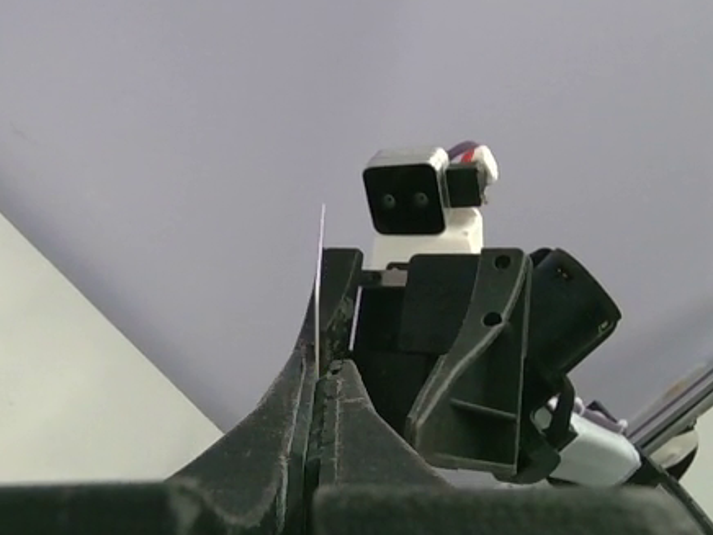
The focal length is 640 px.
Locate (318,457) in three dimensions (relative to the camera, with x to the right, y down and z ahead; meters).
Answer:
(-0.005, 0.026, 0.086)

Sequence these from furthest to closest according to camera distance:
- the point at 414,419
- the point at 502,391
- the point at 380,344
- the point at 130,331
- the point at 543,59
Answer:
the point at 130,331 → the point at 543,59 → the point at 380,344 → the point at 502,391 → the point at 414,419

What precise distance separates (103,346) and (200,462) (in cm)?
67.3

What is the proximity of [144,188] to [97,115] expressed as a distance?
98mm

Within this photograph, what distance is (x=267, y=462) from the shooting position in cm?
8.3

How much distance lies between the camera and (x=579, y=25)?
71.5 centimetres

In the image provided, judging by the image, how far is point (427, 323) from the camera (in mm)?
308

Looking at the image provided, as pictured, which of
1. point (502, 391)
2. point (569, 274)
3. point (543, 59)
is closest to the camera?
point (502, 391)

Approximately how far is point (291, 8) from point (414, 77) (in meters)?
0.156

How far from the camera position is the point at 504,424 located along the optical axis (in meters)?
0.273

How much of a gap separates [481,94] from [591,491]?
74.2cm

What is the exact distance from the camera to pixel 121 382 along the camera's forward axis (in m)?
0.678

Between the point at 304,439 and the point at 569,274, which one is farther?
the point at 569,274

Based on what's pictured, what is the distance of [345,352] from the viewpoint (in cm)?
30.5

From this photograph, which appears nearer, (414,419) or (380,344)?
(414,419)

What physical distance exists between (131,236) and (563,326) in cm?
57.2

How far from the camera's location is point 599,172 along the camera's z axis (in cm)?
74.7

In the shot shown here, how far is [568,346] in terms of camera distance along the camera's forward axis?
0.366 m

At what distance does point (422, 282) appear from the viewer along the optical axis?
0.320 metres

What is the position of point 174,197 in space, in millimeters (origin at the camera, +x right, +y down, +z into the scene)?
(-217, -83, 767)

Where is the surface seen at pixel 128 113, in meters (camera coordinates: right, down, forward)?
(-0.264, -0.178, 0.748)

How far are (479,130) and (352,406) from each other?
26.54 inches
